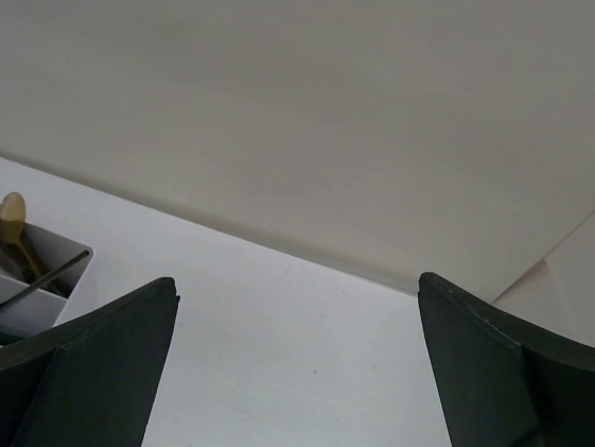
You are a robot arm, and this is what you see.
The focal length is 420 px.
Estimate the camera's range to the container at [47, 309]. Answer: 39.2cm
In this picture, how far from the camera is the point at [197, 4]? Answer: 41.7cm
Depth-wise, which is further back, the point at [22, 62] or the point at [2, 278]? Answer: The point at [22, 62]
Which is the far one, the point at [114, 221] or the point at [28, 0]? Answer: The point at [114, 221]
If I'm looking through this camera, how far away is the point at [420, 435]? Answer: 49.4cm
